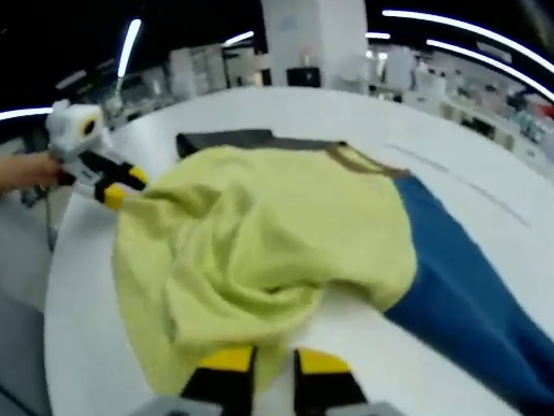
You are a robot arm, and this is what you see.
[INFO] farthest of the point at (x=424, y=312) and the point at (x=112, y=224): The point at (x=112, y=224).
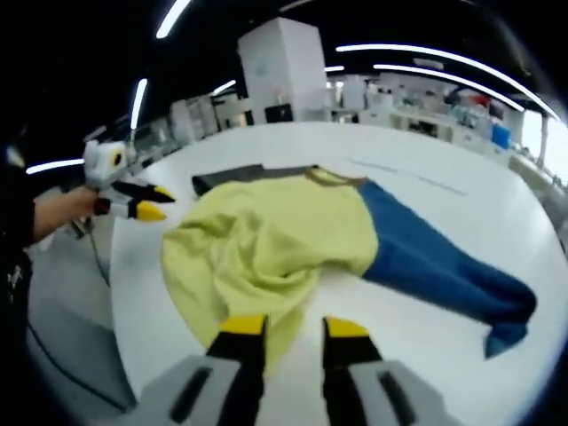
[INFO] farthest of the point at (x=411, y=200) and the point at (x=356, y=147): The point at (x=356, y=147).
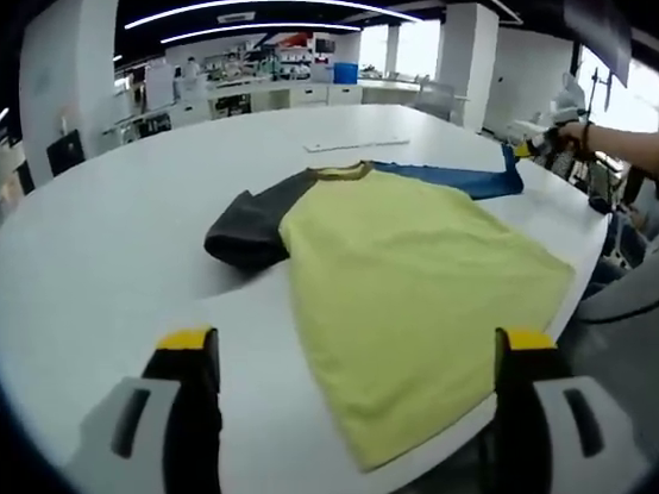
[INFO] farthest of the point at (x=277, y=366) and the point at (x=407, y=294): The point at (x=407, y=294).
